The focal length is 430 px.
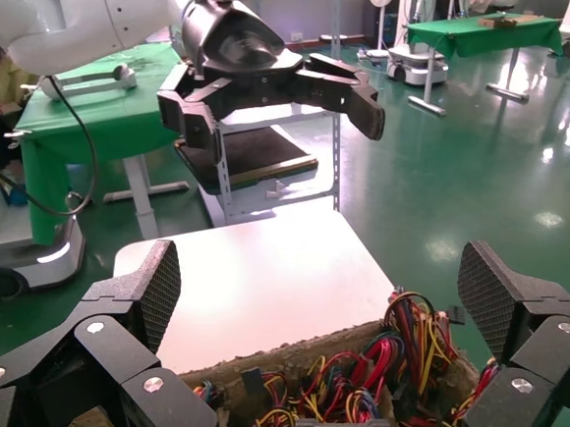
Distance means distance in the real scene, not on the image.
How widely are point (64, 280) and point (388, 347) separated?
171.8 cm

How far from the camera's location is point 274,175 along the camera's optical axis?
1.745 m

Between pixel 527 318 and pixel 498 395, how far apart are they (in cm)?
3.8

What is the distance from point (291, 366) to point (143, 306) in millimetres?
335

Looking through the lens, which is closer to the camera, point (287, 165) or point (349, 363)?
point (349, 363)

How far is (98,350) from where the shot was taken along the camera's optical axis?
0.296ft

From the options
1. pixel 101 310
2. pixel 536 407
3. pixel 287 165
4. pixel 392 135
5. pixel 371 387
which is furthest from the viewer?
pixel 392 135

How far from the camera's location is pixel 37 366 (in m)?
0.088

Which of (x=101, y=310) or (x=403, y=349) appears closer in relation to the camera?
(x=101, y=310)

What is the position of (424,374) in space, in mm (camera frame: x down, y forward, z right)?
(154, 402, 133)

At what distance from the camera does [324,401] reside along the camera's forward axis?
39.1cm

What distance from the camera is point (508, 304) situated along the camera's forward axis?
0.111m

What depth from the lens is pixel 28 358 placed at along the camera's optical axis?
0.090 meters

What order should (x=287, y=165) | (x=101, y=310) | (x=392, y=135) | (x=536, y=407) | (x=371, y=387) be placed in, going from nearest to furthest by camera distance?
(x=536, y=407), (x=101, y=310), (x=371, y=387), (x=287, y=165), (x=392, y=135)

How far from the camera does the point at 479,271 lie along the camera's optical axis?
5.09 inches

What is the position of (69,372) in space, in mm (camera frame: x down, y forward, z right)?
(34, 91, -46)

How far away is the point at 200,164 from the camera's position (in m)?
1.733

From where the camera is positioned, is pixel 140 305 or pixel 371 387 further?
pixel 371 387

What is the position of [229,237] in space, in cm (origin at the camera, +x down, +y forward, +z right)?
(5.8, 104.6, -13.5)

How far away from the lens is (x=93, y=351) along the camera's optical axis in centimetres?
9.0

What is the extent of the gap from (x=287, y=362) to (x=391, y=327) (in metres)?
0.111

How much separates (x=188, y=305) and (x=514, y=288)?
785 millimetres

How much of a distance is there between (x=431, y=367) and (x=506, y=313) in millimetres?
333
